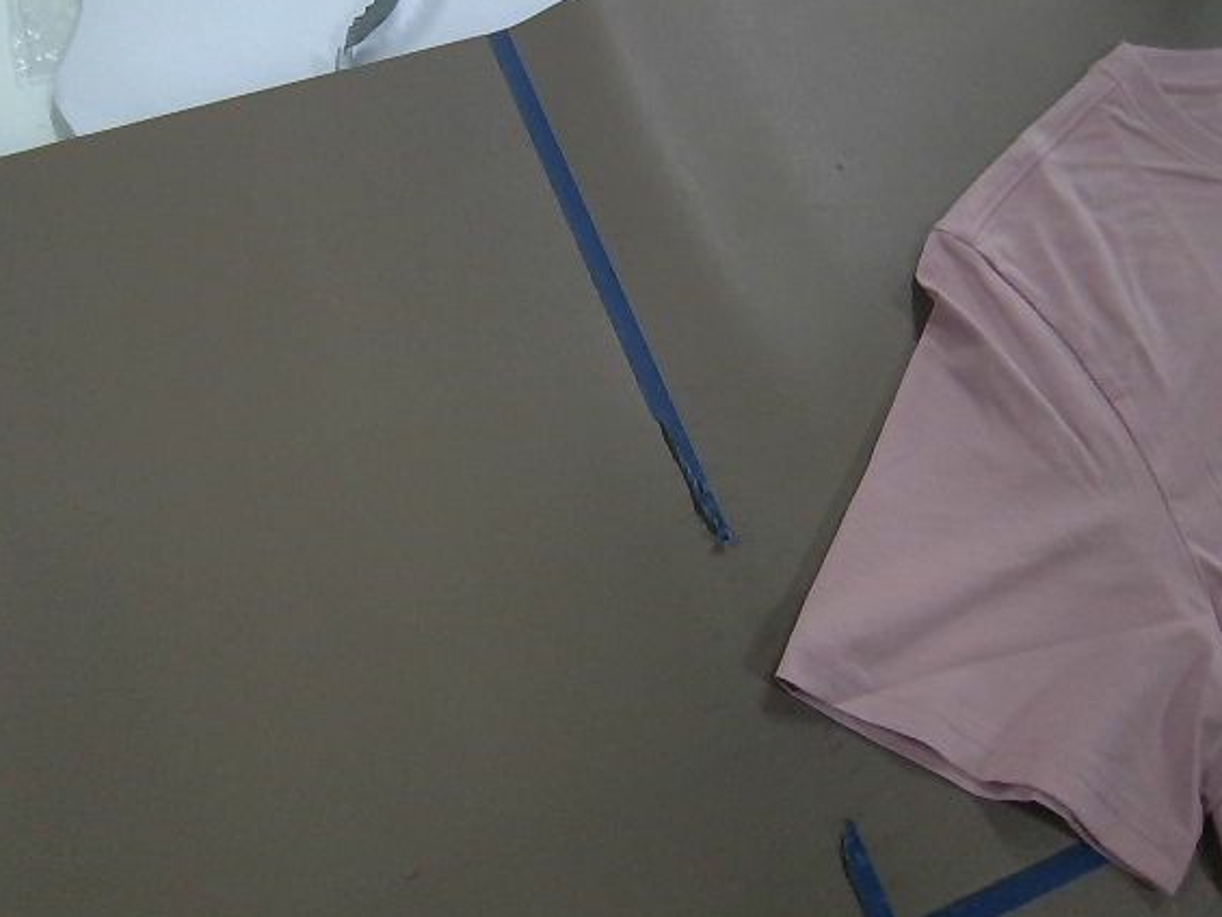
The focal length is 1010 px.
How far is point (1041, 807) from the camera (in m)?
0.362
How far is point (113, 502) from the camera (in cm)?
37.4
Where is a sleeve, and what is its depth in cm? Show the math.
Location: (998, 623)
Edges: (859, 491), (1201, 611)
Apparent span = sqrt((1201 - 859)^2 + (611 - 491)^2) = 362 px
Physical span: about 13.9 cm
Distance from the camera = focal length * physical span / apparent span = 1010 * 13.9 / 362 = 38.8 cm
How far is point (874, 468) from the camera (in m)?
0.401
